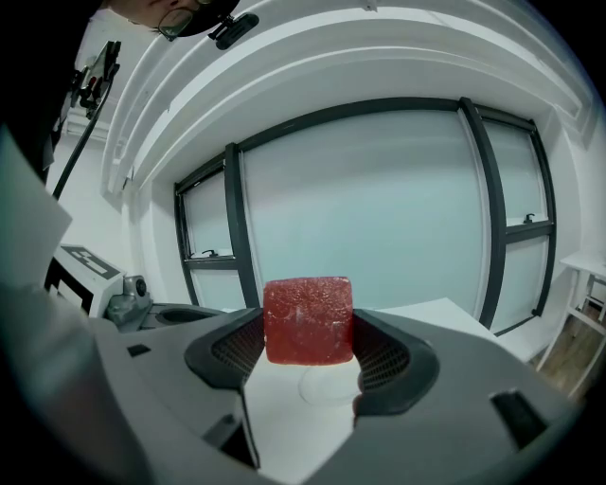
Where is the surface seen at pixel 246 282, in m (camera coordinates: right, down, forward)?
(-0.418, 0.287, 0.958)

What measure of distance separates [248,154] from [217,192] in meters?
0.42

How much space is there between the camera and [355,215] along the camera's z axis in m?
0.77

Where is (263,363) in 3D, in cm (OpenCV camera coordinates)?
(-10.1, 29.3, 28.0)

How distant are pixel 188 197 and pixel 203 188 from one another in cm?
28.2

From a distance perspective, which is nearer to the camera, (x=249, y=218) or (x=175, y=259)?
(x=249, y=218)

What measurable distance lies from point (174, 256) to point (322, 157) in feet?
5.38

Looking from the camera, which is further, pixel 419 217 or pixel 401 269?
pixel 401 269

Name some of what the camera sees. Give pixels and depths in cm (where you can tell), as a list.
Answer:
- plate (327, 384)
- meat (308, 321): 8.7 cm

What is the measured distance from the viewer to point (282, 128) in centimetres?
77.8

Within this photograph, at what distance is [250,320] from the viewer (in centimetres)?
7.9

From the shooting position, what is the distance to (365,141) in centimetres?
69.1

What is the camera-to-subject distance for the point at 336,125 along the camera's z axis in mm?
726

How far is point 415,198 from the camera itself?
0.65m

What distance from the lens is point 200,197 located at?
116.3cm

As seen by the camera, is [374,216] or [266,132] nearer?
[374,216]

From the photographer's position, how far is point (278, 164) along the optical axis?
2.872ft

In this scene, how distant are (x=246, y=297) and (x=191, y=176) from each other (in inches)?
48.28
